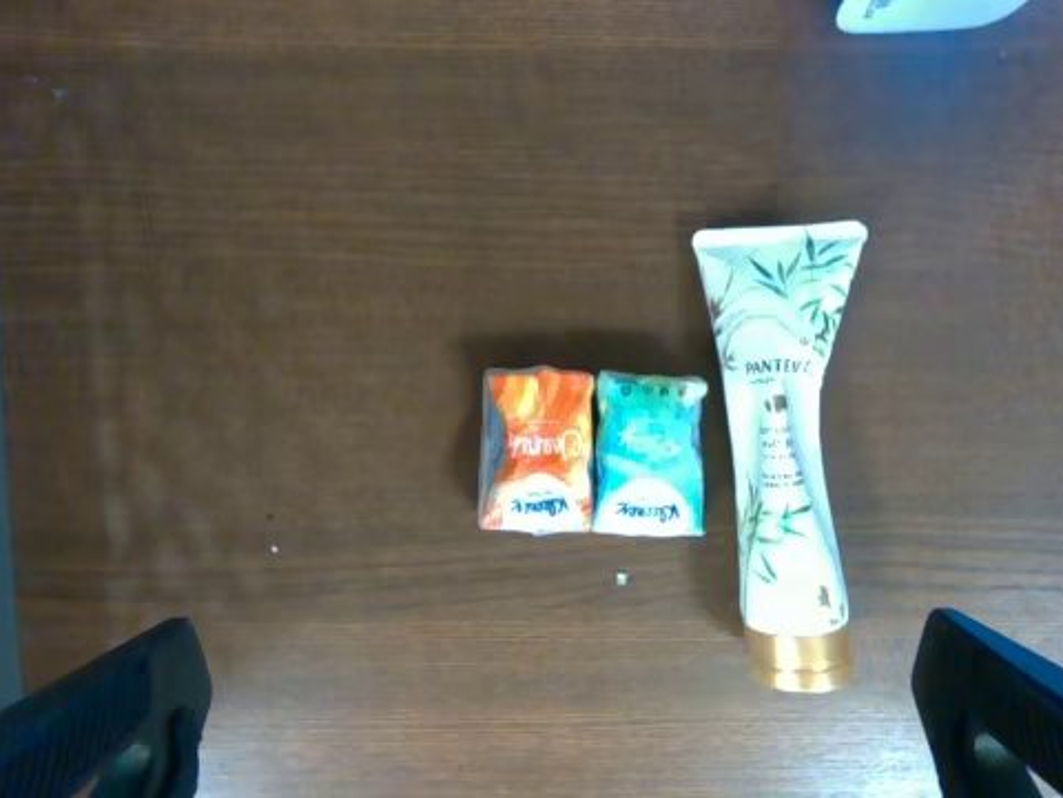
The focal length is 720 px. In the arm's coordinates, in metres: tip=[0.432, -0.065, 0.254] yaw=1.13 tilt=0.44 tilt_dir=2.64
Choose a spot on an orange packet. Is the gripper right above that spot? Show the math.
Orange packet: at (537, 424)
Spot straight below the gripper: (550, 465)
Error right in the image ≈ -0.006 m
Error up in the image ≈ 0.018 m
Image right, in the arm's axes = (cos(yaw), sin(yaw)) = (cos(1.13), sin(1.13)) = (0.427, 0.904)
Image up, in the arm's axes = (-sin(yaw), cos(yaw)) = (-0.904, 0.427)
Move = error right × image right + error up × image up = -0.006 × (0.427, 0.904) + 0.018 × (-0.904, 0.427) = (-0.019, 0.002) m
New position = tip + move = (0.432, -0.065) + (-0.019, 0.002) = (0.413, -0.063) m
Distance to move = √((-0.019)² + 0.002²) = 0.019 m
Lined up (within 0.02 m)? 0.019 < 0.02, so yes
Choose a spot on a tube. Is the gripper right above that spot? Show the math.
Tube: at (778, 269)
Spot straight below the gripper: (550, 465)
Error right in the image ≈ 0.101 m
Error up in the image ≈ 0.090 m
Image right, in the arm's axes = (cos(yaw), sin(yaw)) = (cos(1.13), sin(1.13)) = (0.427, 0.904)
Image up, in the arm's axes = (-sin(yaw), cos(yaw)) = (-0.904, 0.427)
Move = error right × image right + error up × image up = 0.101 × (0.427, 0.904) + 0.090 × (-0.904, 0.427) = (-0.038, 0.130) m
New position = tip + move = (0.432, -0.065) + (-0.038, 0.130) = (0.394, 0.065) m
Distance to move = √((-0.038)² + 0.130²) = 0.135 m
Lined up (within 0.02 m)? 0.135 ≥ 0.02, so no
